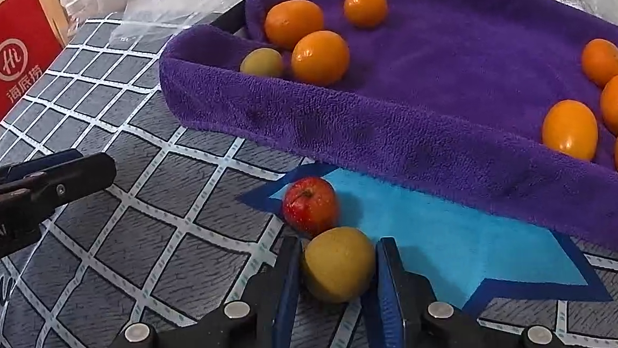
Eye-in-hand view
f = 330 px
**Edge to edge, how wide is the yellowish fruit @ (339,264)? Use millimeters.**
About 24 mm.

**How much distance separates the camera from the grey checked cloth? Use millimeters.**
The camera is 128 mm from the grey checked cloth.

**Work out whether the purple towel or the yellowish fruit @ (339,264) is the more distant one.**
The purple towel is further away.

